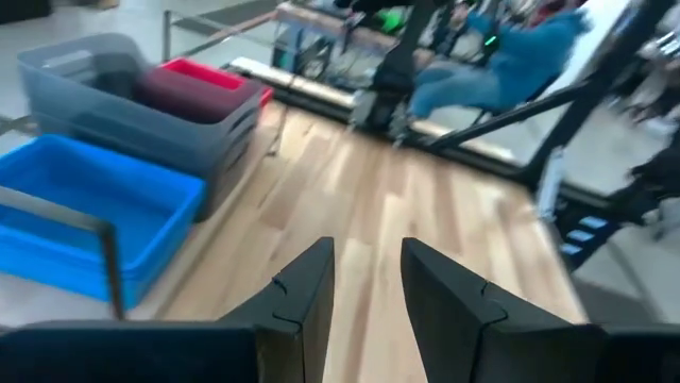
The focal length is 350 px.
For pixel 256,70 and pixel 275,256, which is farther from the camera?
pixel 256,70
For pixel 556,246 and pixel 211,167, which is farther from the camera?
pixel 556,246
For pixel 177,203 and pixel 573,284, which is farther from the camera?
pixel 573,284
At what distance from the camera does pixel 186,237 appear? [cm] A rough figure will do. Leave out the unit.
36
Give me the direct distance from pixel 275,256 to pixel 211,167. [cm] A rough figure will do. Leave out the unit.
15
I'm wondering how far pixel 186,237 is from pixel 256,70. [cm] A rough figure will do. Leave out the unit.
58
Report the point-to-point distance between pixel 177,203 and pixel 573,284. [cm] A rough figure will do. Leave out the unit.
58
